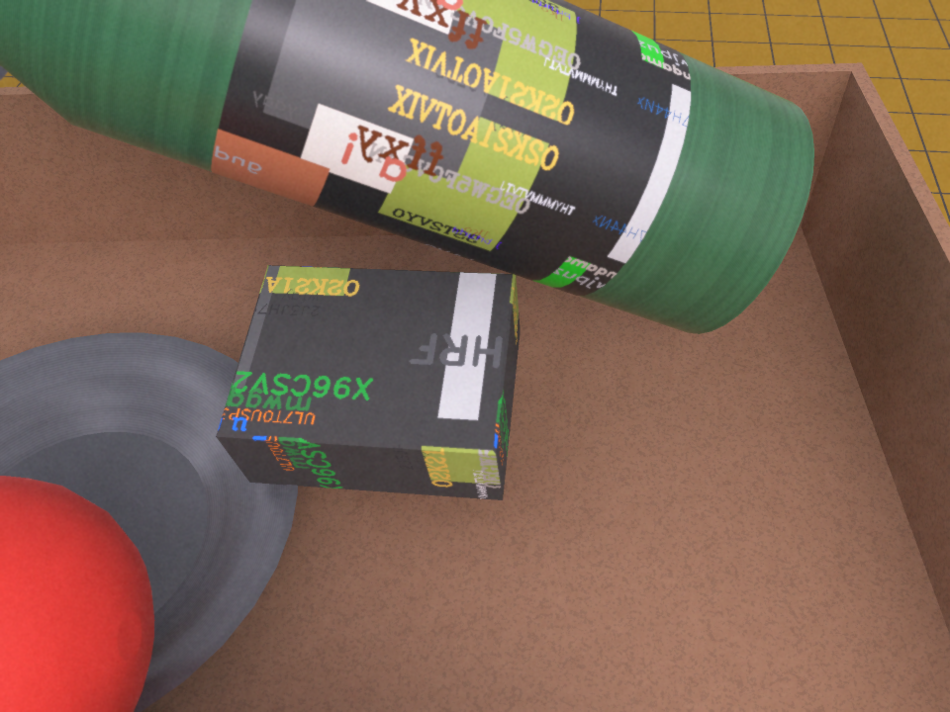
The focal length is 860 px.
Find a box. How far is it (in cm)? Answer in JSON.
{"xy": [377, 382], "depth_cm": 24.4}
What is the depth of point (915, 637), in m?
0.246
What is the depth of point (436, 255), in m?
0.358
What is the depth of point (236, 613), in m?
0.237
